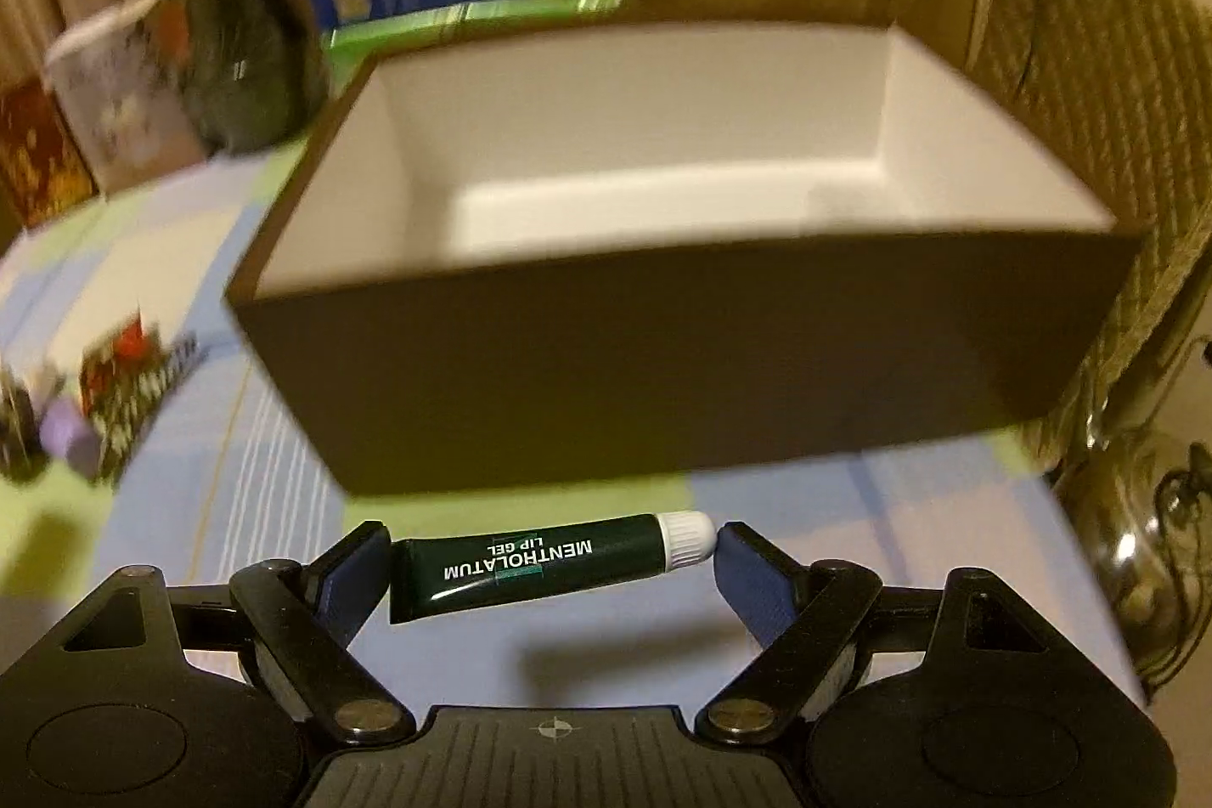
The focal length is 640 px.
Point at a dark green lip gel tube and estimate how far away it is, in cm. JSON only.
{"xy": [531, 566], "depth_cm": 12.9}
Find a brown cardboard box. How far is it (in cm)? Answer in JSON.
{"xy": [684, 353], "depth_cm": 20.1}
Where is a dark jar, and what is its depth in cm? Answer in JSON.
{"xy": [242, 31], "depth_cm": 43.8}
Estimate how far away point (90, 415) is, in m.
0.320
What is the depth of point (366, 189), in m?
0.317
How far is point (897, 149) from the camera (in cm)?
36.0
